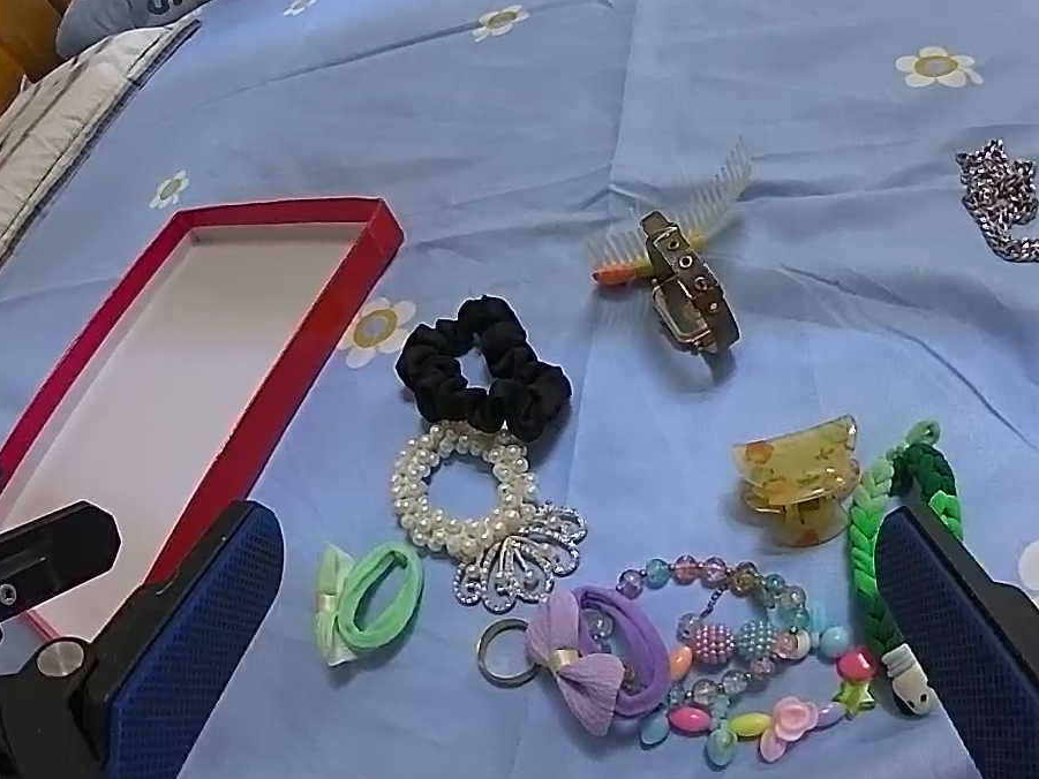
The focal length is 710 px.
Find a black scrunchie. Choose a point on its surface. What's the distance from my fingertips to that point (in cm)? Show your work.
Where the fingertips would meet: pixel (581, 497), depth ≈ 12.9 cm
Black scrunchie: pixel (532, 392), depth ≈ 26.7 cm
Ahead = object depth - fingertip depth = 26.7 - 12.9 = 13.8 cm
Right of the fingertips ≈ -1.7 cm
Down from the fingertips ≈ -0.2 cm
Total distance = √(ahead² + right² + down²) = √(13.8² + (-1.7)² + (-0.2)²) = 13.9 cm
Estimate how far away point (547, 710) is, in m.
0.20
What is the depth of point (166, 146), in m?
0.61
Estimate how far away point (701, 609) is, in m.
0.21
